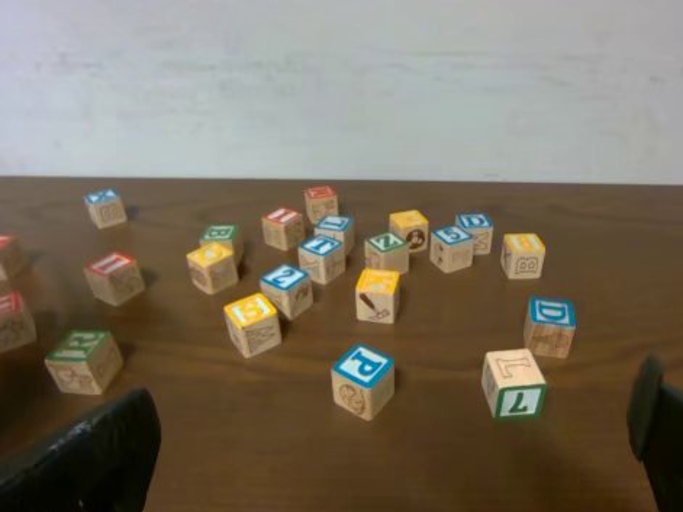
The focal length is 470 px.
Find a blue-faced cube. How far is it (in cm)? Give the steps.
Pixel: (363, 370)
Endpoints: (348, 410), (378, 351)
Size in pixels = √((378 - 348)² + (410 - 351)²) = 66 px
Real size ≈ 4.2 cm
Distance = focal length × real size / size in pixels = 470 × 4.2 / 66 = 29.9 cm
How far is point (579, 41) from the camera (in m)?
0.522
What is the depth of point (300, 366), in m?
0.333
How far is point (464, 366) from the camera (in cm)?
33.3
